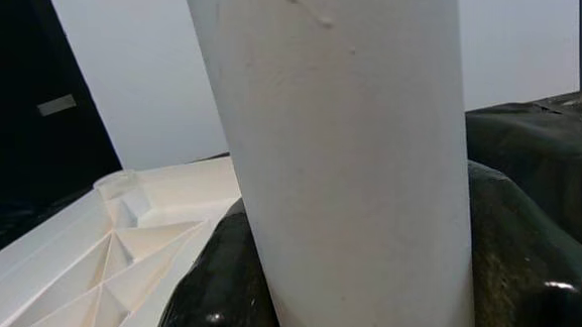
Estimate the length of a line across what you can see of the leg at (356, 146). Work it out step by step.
Actual span ≈ 3.5 cm
Opposite edges: (232, 157), (465, 137)
Span in the image = √((465 − 232)² + (157 − 137)²) = 234 px
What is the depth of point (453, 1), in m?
0.057
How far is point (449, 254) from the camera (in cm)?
6.2
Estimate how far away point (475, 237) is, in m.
0.065
